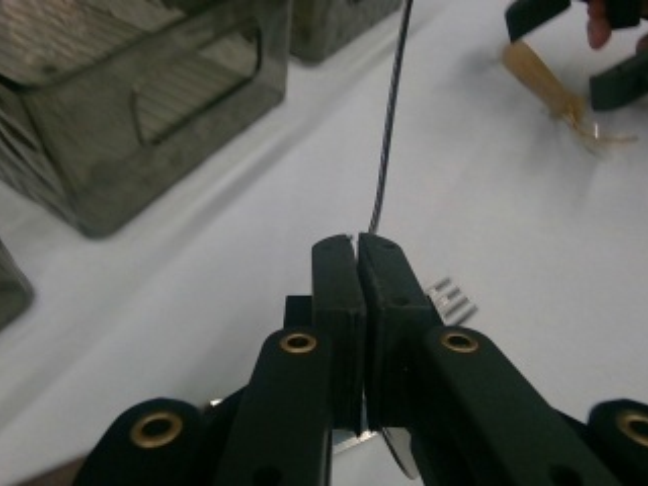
(1) Q: distance between pixel (x=260, y=296) and pixel (x=63, y=325)? [inches] Roughly is fine.
Solution: 3
(2) Q: distance between pixel (x=270, y=310) and pixel (x=484, y=57)? [inches] Roughly is fine.
Solution: 11
(3) Q: distance between pixel (x=420, y=211) and pixel (x=555, y=367)? [inches] Roughly is fine.
Solution: 4
